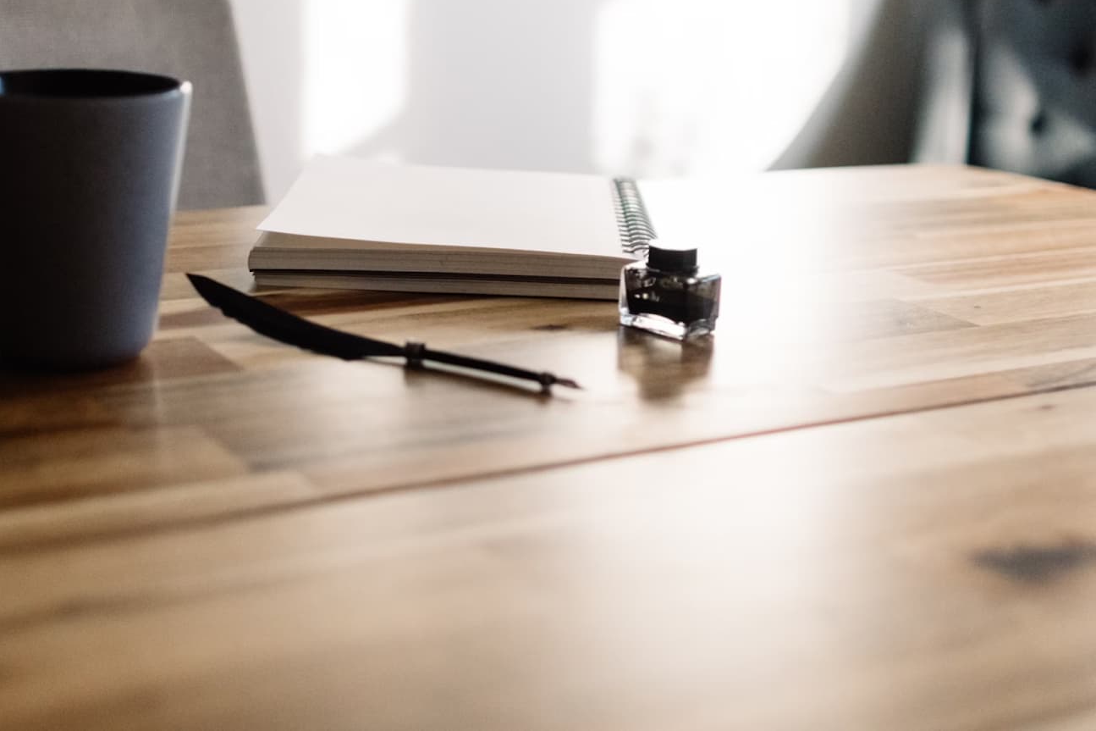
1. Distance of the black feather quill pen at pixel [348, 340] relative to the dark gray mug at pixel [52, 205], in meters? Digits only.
0.134
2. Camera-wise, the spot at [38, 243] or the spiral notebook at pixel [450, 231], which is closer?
spot at [38, 243]
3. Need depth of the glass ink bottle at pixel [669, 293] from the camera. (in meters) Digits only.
0.874
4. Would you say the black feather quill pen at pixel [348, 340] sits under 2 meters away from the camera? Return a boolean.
True
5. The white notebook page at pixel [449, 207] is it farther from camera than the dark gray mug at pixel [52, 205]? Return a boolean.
True
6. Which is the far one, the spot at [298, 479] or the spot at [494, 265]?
spot at [494, 265]
